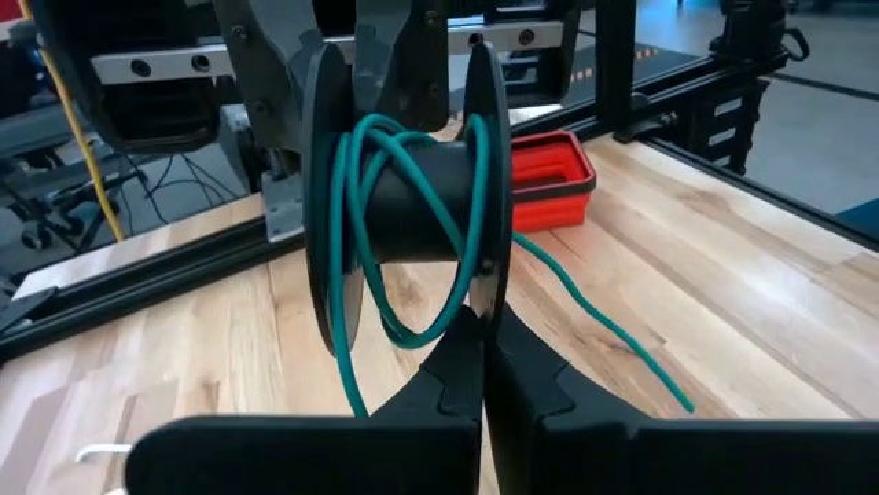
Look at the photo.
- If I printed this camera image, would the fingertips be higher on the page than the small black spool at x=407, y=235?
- No.
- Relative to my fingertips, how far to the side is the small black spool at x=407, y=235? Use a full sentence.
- The side offset from the fingertips to the small black spool at x=407, y=235 works out to 19 mm left.
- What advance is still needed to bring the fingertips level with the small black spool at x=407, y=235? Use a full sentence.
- Ignoring sideways offset, the small black spool at x=407, y=235 is ahead of the fingertips along the tool axis by 5 mm.
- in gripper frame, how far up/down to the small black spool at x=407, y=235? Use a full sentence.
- The up/down move of the end effector in its own frame that lines it up with the small black spool at x=407, y=235 is 22 mm up.
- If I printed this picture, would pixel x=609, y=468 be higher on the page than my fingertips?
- No.
